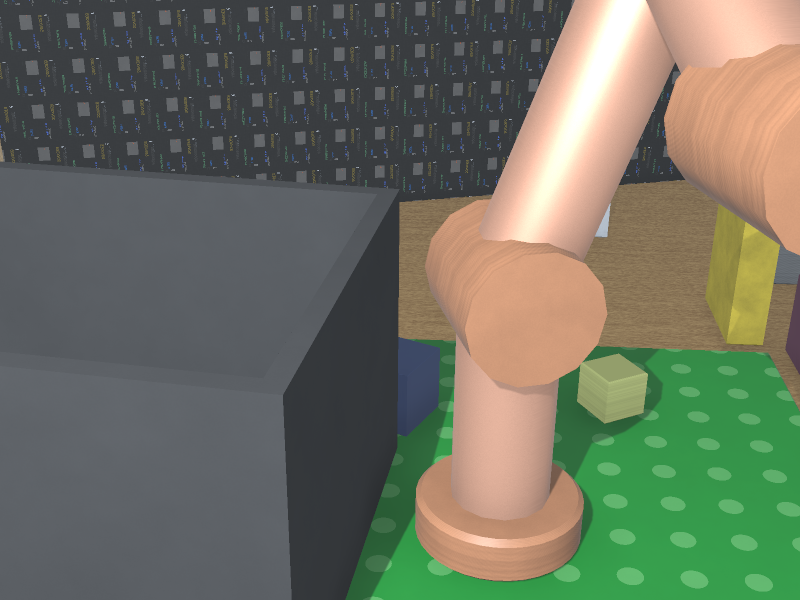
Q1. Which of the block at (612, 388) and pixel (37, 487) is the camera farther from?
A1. the block at (612, 388)

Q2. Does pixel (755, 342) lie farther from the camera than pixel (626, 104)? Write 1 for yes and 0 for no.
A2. 1

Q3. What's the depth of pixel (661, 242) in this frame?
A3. 148.6 inches

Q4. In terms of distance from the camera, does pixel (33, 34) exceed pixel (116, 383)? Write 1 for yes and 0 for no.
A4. 1

